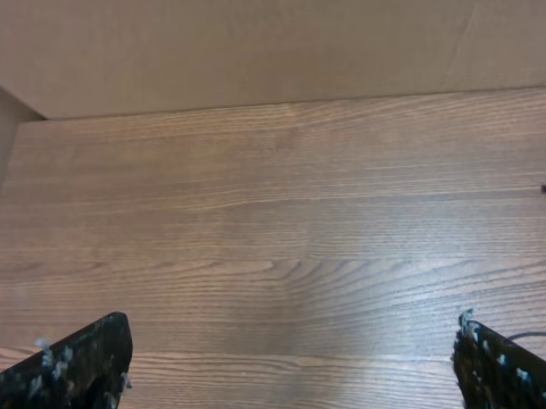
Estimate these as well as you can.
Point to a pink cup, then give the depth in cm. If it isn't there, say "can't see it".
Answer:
can't see it
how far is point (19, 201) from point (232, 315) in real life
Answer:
41.9 centimetres
